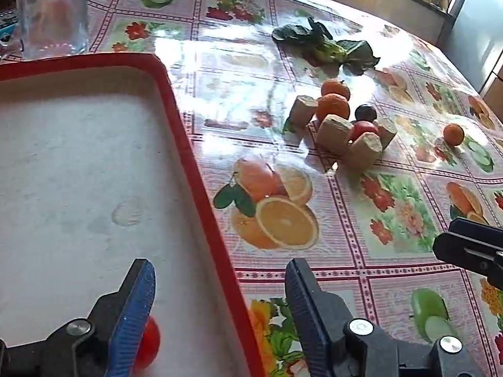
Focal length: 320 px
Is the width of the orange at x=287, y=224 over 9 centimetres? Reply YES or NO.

NO

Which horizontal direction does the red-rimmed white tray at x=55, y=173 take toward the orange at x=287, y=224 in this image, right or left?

Right

